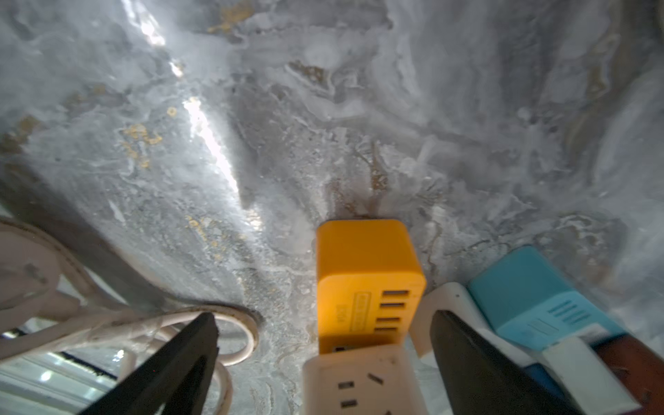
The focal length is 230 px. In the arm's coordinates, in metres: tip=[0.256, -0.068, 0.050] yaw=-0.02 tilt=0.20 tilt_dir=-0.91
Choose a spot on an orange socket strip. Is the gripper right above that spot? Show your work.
Orange socket strip: at (372, 281)
Where the gripper would land: (324, 304)
Offset right in the picture ≈ 0.021 m
Offset up in the picture ≈ 0.012 m
Picture right, in the arm's axes = (cos(yaw), sin(yaw)) = (cos(-0.02), sin(-0.02)) = (1.000, -0.020)
Picture up, in the arm's axes = (-sin(yaw), cos(yaw)) = (0.020, 1.000)
Move = offset right × picture right + offset up × picture up = 0.021 × (1.000, -0.020) + 0.012 × (0.020, 1.000) = (0.021, 0.012) m
Target = tip + move = (0.256, -0.068) + (0.021, 0.012) = (0.277, -0.056) m
Length of the move = √(0.021² + 0.012²) = 0.024 m
Lined up (within 0.02 m)? 0.024 ≥ 0.02, so no
